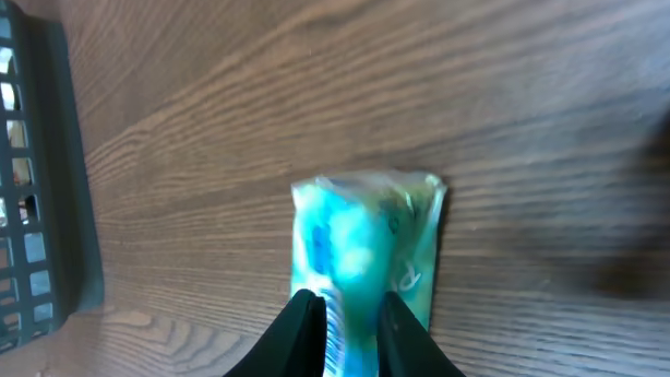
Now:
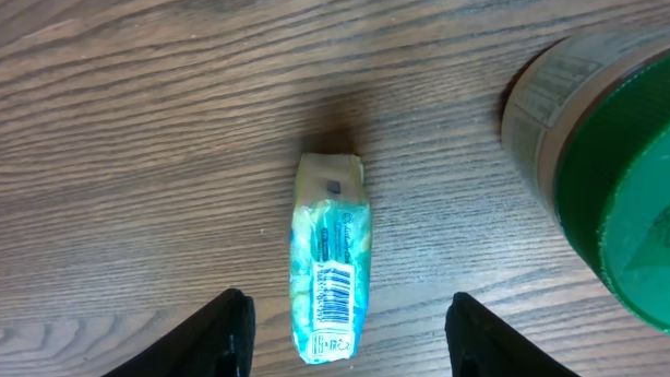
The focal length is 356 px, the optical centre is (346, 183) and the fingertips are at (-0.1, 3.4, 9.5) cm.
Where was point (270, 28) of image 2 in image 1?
[373, 36]
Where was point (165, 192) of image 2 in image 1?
[266, 206]
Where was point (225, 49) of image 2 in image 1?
[332, 61]
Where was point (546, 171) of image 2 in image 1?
out of view
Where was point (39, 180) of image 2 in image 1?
[195, 185]
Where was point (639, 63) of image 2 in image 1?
out of view
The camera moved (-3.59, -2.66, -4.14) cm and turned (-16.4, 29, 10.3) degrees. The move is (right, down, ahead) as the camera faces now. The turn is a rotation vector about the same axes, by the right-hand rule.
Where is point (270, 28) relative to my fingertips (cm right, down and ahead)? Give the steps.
Match in image 1: (373, 36)
Lens distortion: small
Without the rotation = (373, 36) rotated by (16.4, -29, -10.3) degrees = (117, -121)
Disparity in x = 117 − 270 = -153 px
Pixels from centre = 117 − 346 = -229 px
Depth = (focal length × move right − pixels from centre × move ahead) ÷ disparity = (356 × (-3.59) − (-229) × (-4.14)) ÷ (-153) = (-1278.04 − 948.06) ÷ (-153) = -2226.1 ÷ (-153) = 14.5 cm
Right of the camera = (x − centre x) × depth ÷ focal length = (270 − 346) × 14.5 ÷ 356 = -3.1 cm
Down from the camera = (y − centre y) × depth ÷ focal length = (28 − 183) × 14.5 ÷ 356 = -6.3 cm
Offset = (right, down, depth) − fingertips = (-3.1, -6.3, 14.5) − (-0.1, 3.4, 9.5) = (-3.0, -9.7, 5.0) cm
Would the fingertips close on that exact spot? no
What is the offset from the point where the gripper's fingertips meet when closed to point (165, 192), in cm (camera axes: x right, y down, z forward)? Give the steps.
Match in image 1: (266, 206)
Lens distortion: small
Without the rotation = (266, 206) rotated by (16.4, -29, -10.3) degrees = (22, 131)
Disparity in x = 22 − 165 = -143 px
Pixels from centre = 22 − 346 = -324 px
Depth = (focal length × move right − pixels from centre × move ahead) ÷ disparity = (356 × (-3.59) − (-324) × (-4.14)) ÷ (-143) = (-1278.04 − 1341.36) ÷ (-143) = -2619.4 ÷ (-143) = 18.3 cm
Right of the camera = (x − centre x) × depth ÷ focal length = (165 − 346) × 18.3 ÷ 356 = -9.3 cm
Down from the camera = (y − centre y) × depth ÷ focal length = (192 − 183) × 18.3 ÷ 356 = 0.5 cm
Offset = (right, down, depth) − fingertips = (-9.3, 0.5, 18.3) − (-0.1, 3.4, 9.5) = (-9.2, -2.9, 8.8) cm
Would the fingertips close on that exact spot? no
